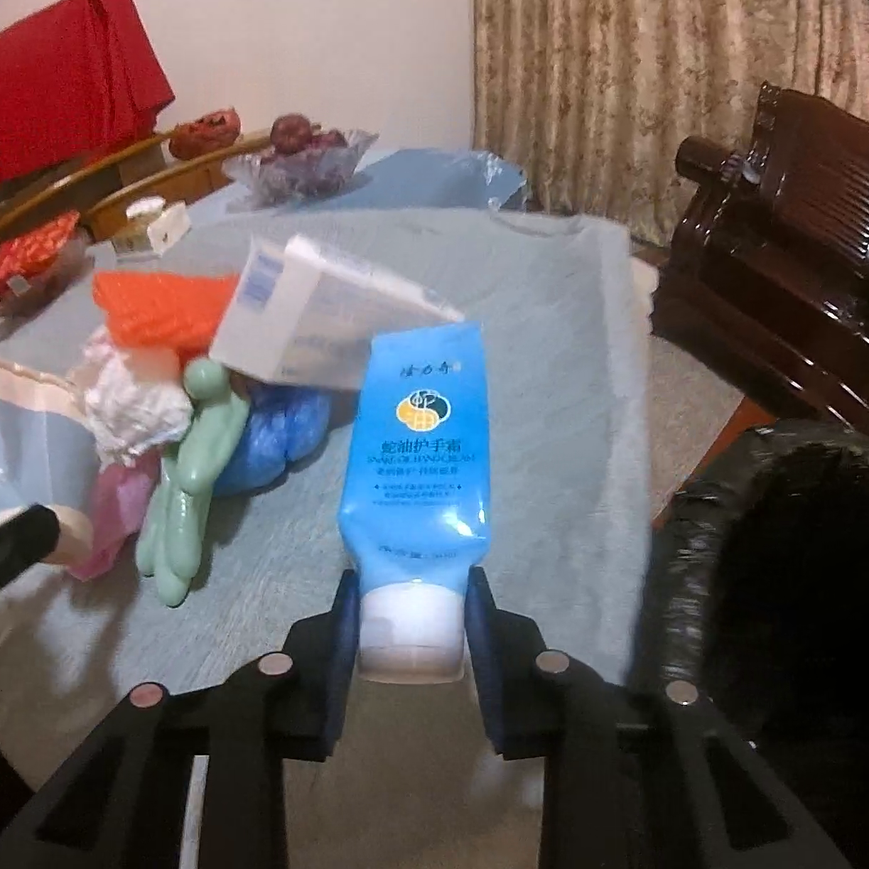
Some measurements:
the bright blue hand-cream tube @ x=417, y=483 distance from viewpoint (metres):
0.131
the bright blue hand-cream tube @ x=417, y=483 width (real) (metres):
0.044
